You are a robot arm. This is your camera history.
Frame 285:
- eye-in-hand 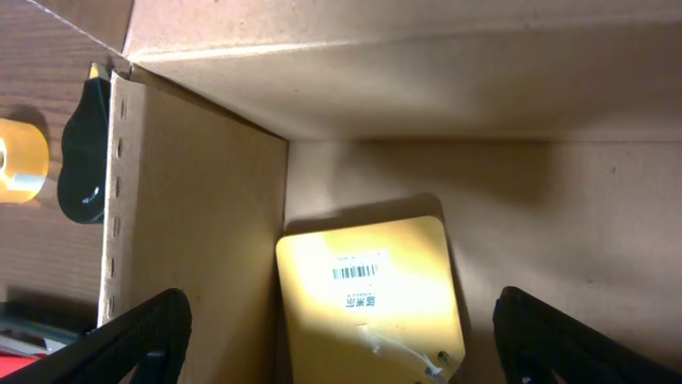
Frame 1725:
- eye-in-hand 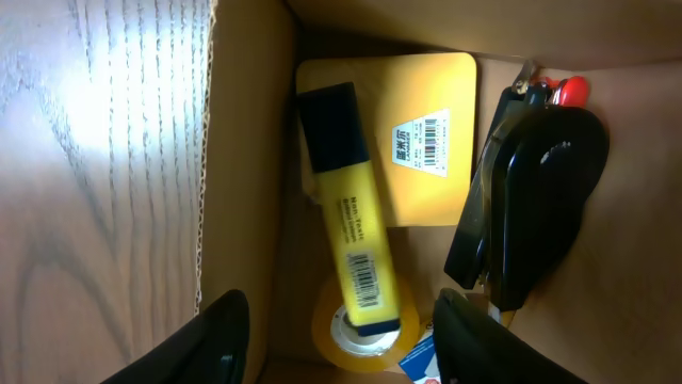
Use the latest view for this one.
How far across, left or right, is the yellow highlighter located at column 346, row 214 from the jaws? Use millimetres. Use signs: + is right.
4

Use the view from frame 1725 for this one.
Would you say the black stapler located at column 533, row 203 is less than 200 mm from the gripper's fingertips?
Yes

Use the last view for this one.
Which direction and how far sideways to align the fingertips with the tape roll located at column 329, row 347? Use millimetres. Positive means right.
-4

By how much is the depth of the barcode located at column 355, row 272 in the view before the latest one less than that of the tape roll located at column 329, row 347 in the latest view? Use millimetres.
28

